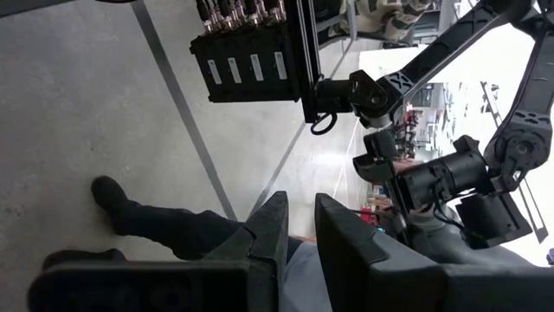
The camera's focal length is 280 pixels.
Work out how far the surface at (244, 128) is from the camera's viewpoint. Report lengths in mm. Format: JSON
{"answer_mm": 1909}
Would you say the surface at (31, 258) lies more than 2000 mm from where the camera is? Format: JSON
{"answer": false}
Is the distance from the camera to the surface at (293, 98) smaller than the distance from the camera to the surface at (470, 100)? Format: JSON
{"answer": true}
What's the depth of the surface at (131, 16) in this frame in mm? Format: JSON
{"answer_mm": 1126}
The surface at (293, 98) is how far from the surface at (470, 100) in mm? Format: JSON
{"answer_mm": 5806}
